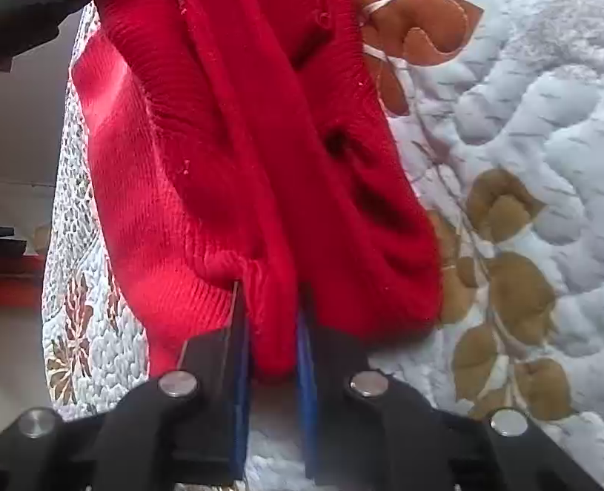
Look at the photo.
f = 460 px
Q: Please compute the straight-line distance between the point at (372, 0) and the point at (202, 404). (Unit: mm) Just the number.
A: 134
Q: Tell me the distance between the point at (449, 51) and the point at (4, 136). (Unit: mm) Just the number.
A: 2690
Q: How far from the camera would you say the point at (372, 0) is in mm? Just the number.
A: 137
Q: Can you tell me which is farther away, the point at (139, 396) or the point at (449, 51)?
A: point at (449, 51)
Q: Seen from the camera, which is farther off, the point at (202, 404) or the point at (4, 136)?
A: point at (4, 136)
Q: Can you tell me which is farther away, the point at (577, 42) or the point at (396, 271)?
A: point at (396, 271)
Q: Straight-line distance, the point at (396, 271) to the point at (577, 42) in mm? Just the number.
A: 79
